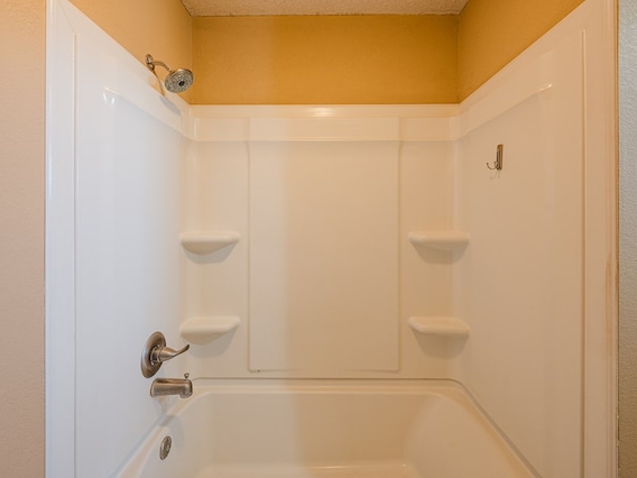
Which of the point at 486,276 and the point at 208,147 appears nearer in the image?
the point at 486,276

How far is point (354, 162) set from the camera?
130cm

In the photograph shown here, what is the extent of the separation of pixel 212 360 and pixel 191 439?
11.7 inches

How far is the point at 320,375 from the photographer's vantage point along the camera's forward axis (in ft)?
4.32

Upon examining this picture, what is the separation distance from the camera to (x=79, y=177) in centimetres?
69

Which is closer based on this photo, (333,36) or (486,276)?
(486,276)

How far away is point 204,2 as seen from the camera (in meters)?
1.25

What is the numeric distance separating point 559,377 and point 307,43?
1525mm

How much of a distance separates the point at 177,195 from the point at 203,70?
0.62 meters

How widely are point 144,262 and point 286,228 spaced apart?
57cm

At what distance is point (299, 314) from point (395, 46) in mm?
1296

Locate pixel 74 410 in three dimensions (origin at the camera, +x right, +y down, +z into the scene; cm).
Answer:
(-56, 40, 67)

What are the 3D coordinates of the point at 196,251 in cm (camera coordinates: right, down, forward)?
(-55, 6, 132)

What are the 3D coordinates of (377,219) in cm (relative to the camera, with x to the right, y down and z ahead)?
(27, -9, 131)

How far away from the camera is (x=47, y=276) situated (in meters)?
0.60

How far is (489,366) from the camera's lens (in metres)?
1.05

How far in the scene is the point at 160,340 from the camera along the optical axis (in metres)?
1.05

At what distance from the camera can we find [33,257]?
589 millimetres

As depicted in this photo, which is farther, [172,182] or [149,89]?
[172,182]

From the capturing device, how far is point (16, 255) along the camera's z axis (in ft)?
1.87

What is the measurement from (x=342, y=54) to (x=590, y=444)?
155 cm
